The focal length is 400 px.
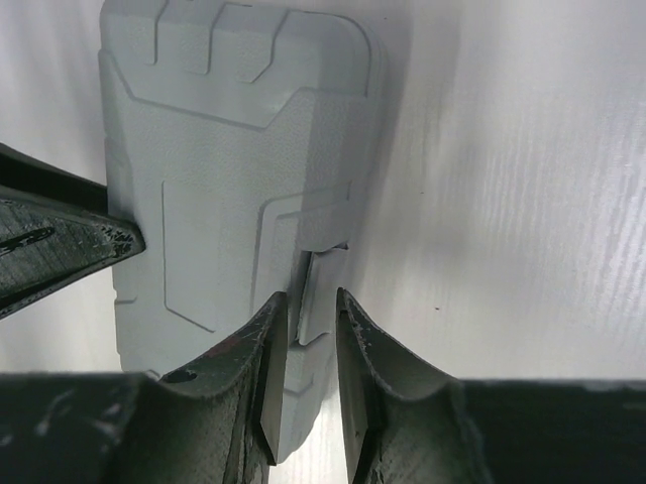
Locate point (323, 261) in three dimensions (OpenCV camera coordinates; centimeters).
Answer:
(0.0, 0.6, 15.0)

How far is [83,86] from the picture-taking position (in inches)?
9.38

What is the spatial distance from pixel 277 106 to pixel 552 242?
0.111 m

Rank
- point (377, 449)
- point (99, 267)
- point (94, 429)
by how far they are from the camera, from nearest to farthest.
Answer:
point (94, 429) < point (377, 449) < point (99, 267)

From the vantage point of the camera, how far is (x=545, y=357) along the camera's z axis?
0.158m

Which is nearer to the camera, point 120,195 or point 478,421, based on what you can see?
point 478,421

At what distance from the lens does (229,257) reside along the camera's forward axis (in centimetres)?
16.1

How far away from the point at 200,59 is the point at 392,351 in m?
0.119

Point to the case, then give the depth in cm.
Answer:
(212, 151), 14.9 cm

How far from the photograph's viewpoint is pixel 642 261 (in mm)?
134

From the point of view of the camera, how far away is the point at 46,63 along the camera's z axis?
24.8 cm

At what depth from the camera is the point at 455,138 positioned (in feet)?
0.492

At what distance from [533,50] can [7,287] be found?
22.1cm

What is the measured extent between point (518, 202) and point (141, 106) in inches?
5.99

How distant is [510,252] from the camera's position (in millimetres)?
153

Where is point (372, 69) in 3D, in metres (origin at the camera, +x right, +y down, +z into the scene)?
(0.017, -0.059, 0.133)

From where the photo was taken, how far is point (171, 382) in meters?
0.069

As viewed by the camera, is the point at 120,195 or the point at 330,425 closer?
the point at 120,195
